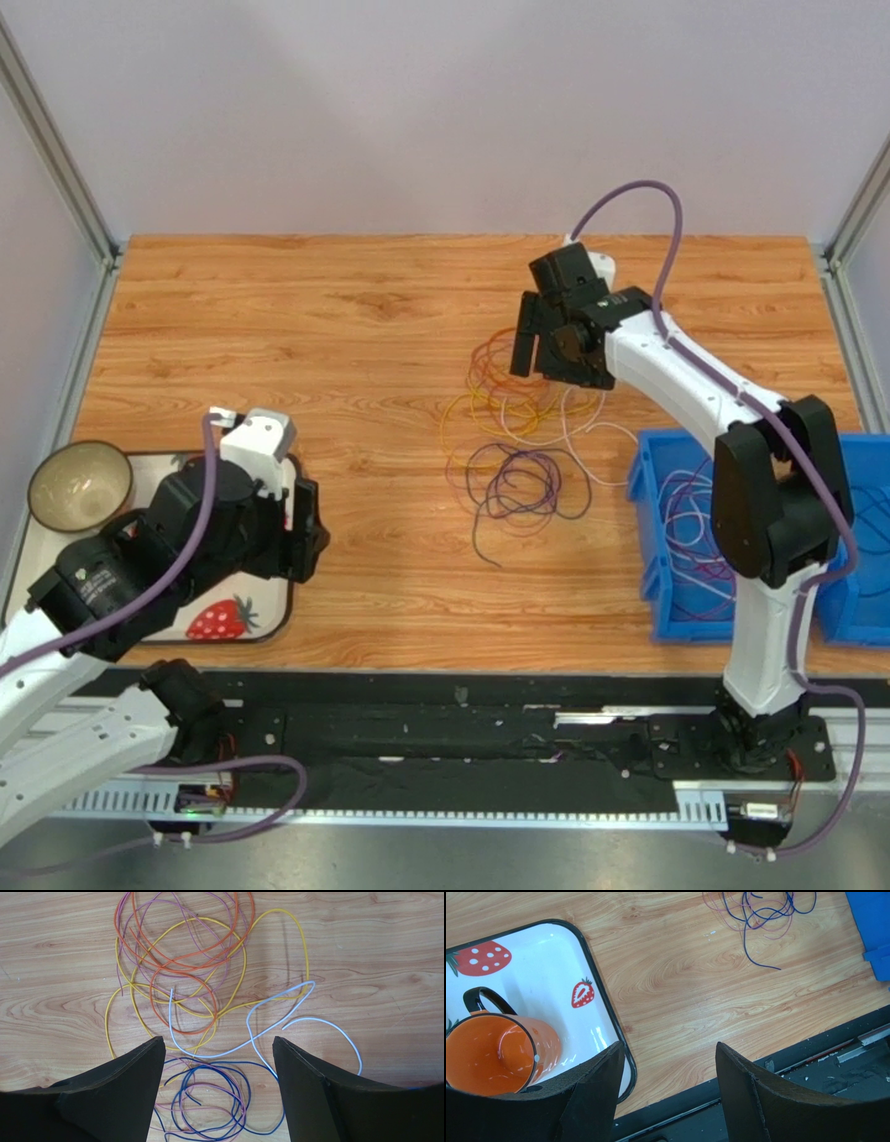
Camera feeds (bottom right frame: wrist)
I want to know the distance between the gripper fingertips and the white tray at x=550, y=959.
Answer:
That's about 0.251 m.
